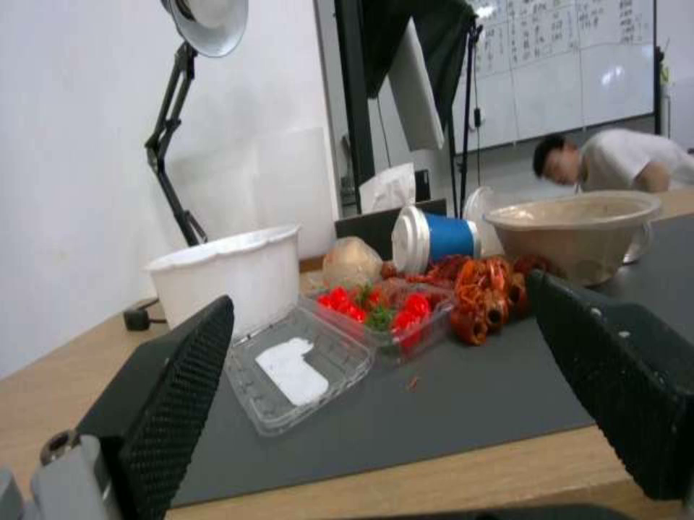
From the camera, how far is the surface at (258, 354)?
39.2 cm
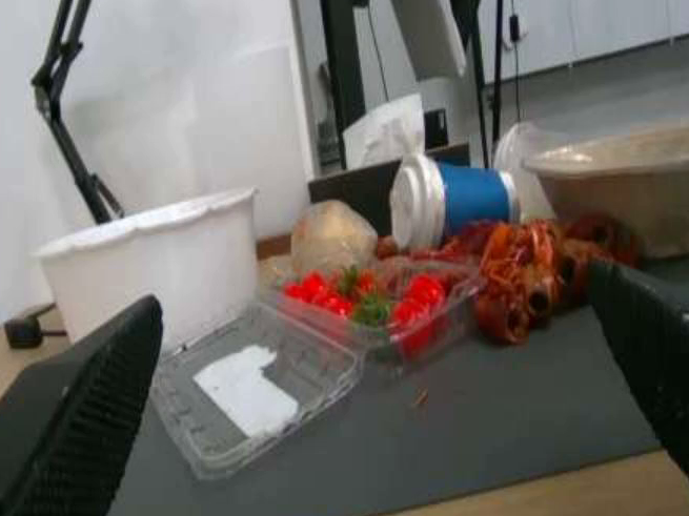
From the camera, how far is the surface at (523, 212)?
57.1 cm
